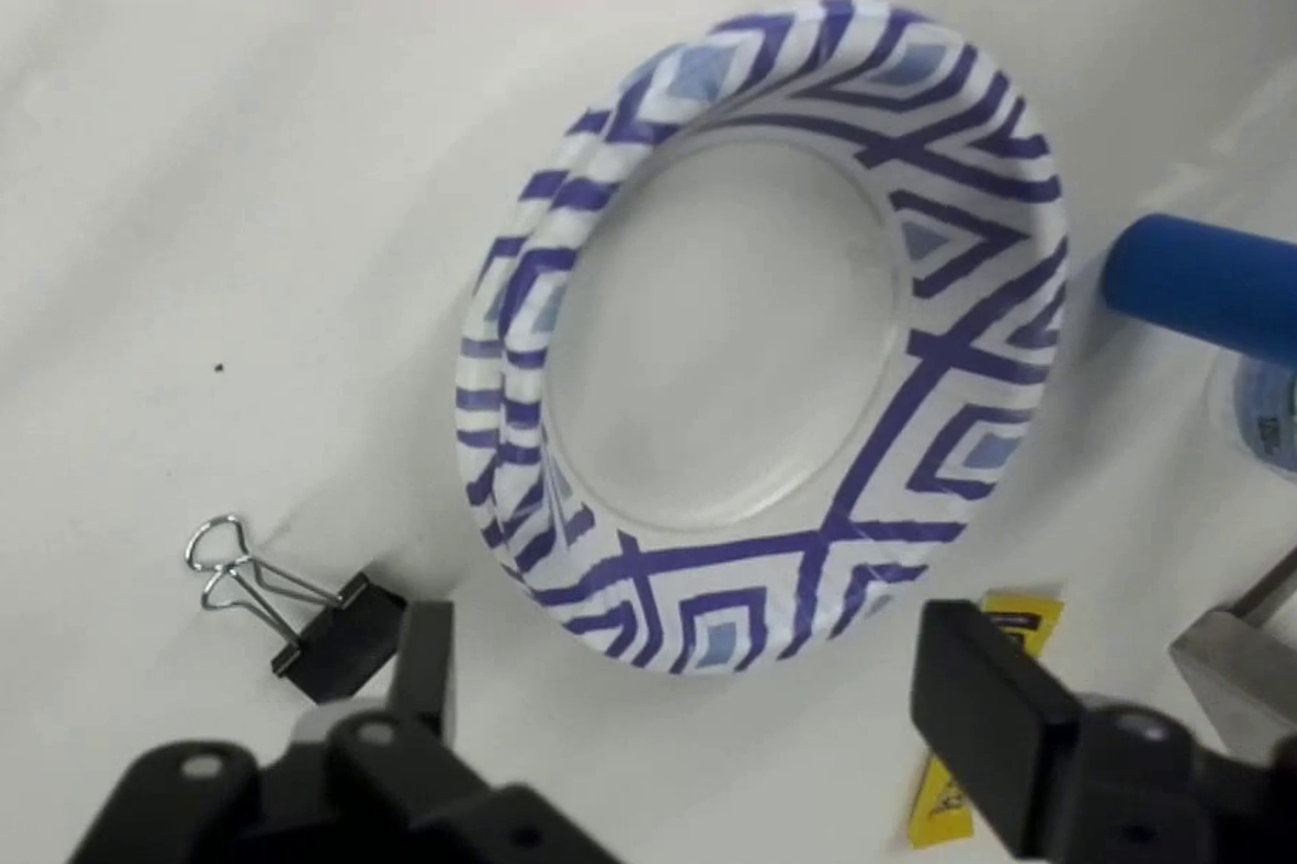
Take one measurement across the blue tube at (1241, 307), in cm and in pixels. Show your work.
Actual size ~ 3.0 cm
Edge pixels: (1232, 350), (1258, 235)
Apparent size = sqrt((1258 - 1232)**2 + (350 - 235)**2) = 118 px
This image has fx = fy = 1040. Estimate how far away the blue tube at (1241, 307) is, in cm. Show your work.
Depth = focal length * actual size / apparent size = 1040 * 3.0 / 118 = 26.4 cm
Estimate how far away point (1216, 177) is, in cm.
30.1
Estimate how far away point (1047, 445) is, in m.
0.328
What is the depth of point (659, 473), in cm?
27.9
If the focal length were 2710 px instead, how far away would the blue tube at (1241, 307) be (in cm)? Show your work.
Depth = focal length * actual size / apparent size = 2710 * 3.0 / 118 = 68.9 cm
